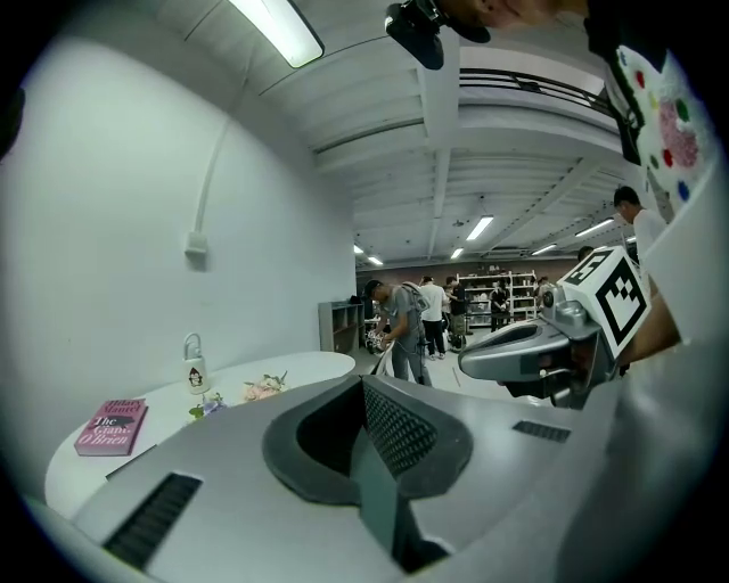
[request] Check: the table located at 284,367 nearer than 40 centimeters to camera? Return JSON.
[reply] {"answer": false}
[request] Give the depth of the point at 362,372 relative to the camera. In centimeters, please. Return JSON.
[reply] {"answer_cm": 136.2}
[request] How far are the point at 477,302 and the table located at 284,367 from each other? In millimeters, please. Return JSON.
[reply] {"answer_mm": 5661}
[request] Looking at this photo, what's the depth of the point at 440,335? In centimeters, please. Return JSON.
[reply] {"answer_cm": 330.7}
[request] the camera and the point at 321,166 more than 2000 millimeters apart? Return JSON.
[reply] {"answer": false}
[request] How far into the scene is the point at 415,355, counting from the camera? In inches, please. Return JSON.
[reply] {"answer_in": 71.2}
